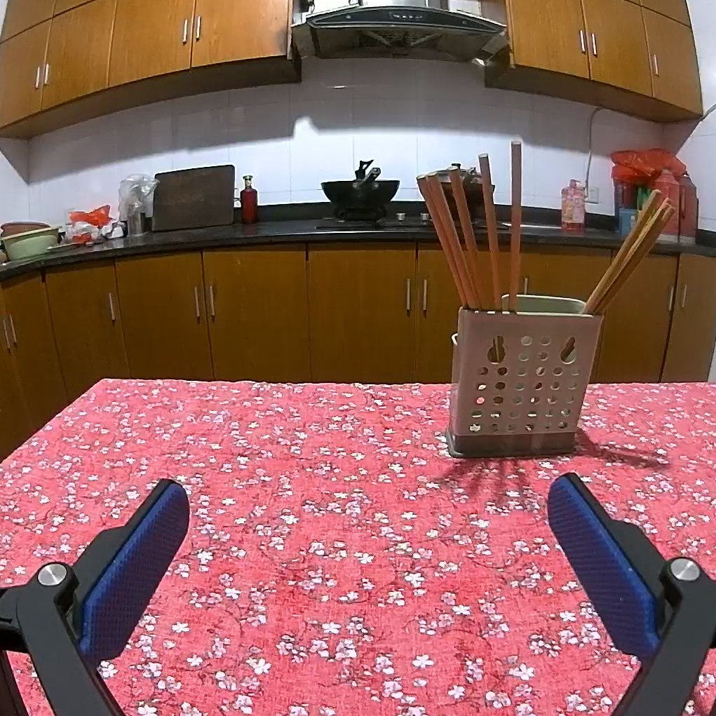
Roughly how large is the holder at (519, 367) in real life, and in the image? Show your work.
True span ≈ 15.7 cm
Opposite edges: (519, 456), (529, 295)
Span in pixels = sqrt((529 - 519)^2 + (456 - 295)^2) = 161 px
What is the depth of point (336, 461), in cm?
39.5
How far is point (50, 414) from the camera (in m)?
1.465
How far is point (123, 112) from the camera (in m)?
1.720
